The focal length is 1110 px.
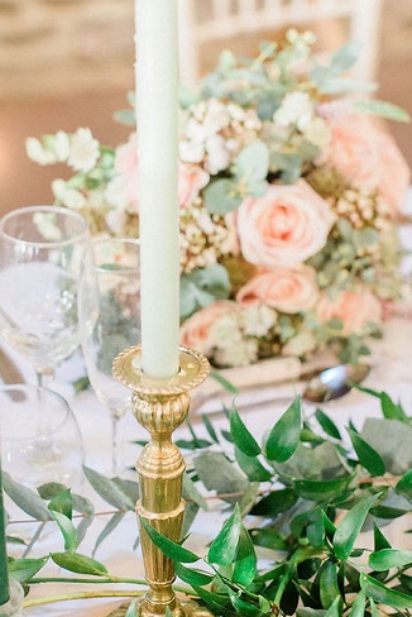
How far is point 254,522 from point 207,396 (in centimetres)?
20

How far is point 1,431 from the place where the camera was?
3.44 feet

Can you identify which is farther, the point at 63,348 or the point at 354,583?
the point at 63,348

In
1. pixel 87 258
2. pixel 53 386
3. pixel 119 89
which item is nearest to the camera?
pixel 87 258

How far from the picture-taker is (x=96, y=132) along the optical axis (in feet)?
11.1

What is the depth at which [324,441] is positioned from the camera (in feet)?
3.00

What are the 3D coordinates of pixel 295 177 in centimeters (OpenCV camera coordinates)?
(9, -14, 116)

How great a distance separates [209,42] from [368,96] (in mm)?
1094

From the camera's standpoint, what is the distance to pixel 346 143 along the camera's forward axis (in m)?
1.20

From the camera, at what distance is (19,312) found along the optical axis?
1.06 m

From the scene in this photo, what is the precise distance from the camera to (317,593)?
0.78 m

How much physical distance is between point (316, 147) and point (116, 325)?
13.2 inches

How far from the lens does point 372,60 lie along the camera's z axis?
250 cm

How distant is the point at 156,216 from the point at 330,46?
2645 mm

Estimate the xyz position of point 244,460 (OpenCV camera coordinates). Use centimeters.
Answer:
(3, 12, 85)

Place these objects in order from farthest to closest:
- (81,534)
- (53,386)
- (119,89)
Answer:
1. (119,89)
2. (53,386)
3. (81,534)

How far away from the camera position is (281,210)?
114 cm

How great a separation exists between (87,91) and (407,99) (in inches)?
42.0

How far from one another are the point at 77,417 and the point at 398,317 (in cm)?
40

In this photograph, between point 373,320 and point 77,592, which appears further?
point 373,320

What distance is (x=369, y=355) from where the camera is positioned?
4.00 ft

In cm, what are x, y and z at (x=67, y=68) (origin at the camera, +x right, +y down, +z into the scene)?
(-45, -78, 364)

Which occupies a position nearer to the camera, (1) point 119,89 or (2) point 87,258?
(2) point 87,258
